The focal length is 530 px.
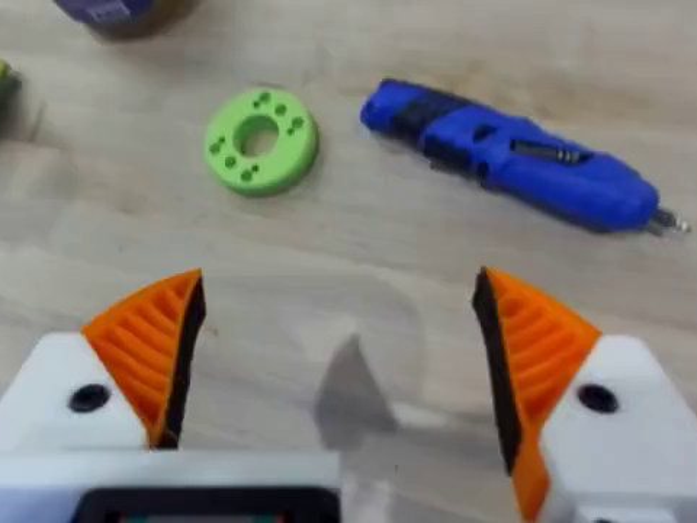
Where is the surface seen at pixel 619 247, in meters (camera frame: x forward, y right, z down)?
(0.365, 0.182, -0.009)

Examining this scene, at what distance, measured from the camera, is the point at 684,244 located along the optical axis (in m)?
0.36

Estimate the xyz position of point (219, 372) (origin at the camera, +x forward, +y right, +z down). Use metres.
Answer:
(0.390, -0.095, 0.082)

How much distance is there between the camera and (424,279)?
381 mm

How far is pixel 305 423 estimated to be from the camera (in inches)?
14.58

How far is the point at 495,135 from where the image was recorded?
0.36 metres

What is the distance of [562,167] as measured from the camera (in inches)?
13.45

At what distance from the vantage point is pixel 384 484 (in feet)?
1.16

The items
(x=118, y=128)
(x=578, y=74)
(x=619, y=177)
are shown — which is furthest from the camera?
(x=118, y=128)

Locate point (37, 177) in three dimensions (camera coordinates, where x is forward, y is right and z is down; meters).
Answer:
(0.465, -0.279, -0.075)

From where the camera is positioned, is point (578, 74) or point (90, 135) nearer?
point (578, 74)

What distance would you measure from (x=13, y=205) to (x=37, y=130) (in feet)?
0.24

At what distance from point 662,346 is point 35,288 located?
0.47m

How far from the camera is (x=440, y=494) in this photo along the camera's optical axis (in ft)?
1.13

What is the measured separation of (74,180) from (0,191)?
76 mm

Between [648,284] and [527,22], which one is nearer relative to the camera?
[648,284]

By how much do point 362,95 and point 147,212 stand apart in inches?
7.94

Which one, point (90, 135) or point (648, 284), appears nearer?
point (648, 284)

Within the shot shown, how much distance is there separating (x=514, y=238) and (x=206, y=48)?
12.36 inches

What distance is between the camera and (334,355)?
37.9cm

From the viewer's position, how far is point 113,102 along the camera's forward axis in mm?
472

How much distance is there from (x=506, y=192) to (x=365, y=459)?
21.1 centimetres

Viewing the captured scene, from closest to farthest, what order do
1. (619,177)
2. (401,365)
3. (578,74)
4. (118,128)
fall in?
(619,177) < (401,365) < (578,74) < (118,128)
